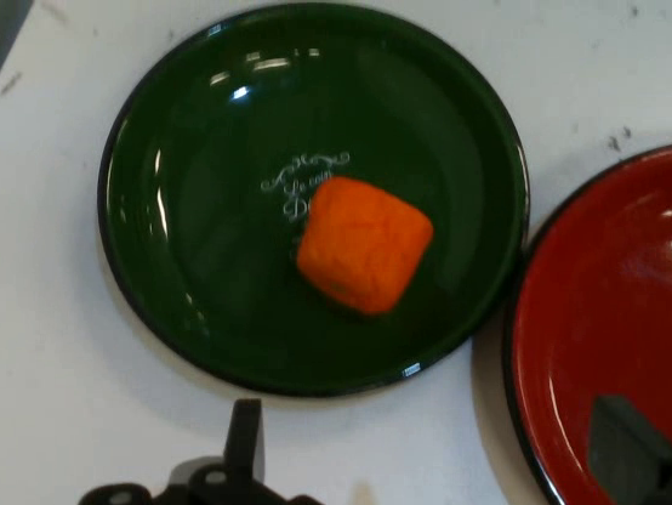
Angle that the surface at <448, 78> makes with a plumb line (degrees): 41°
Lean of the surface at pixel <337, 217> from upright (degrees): 68°
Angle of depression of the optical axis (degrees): 67°
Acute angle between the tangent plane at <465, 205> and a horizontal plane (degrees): 34°
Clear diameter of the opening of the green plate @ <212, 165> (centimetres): 21 cm
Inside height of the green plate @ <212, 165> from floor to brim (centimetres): 3 cm
